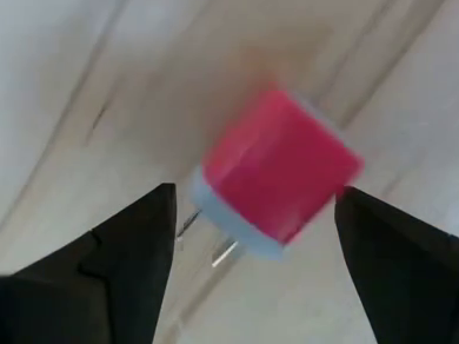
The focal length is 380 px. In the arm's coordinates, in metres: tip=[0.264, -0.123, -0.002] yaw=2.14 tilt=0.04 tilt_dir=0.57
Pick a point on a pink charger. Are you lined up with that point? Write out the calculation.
Pink charger: pixel (280, 164)
Going straight down, the gripper lands at: (257, 200)
Offset right in the image ≈ 0.004 m
Offset up in the image ≈ 0.016 m
Image right, in the arm's axes = (cos(yaw), sin(yaw)) = (cos(2.14), sin(2.14)) = (-0.539, 0.842)
Image up, in the arm's axes = (-sin(yaw), cos(yaw)) = (-0.842, -0.539)
Move = offset right × image right + offset up × image up = 0.004 × (-0.539, 0.842) + 0.016 × (-0.842, -0.539) = (-0.016, -0.005) m
New position = tip + move = (0.264, -0.123) + (-0.016, -0.005) = (0.248, -0.128) m
Length of the move = √((-0.016)² + (-0.005)²) = 0.017 m
Lined up (within 0.02 m)? 0.017 < 0.02, so yes
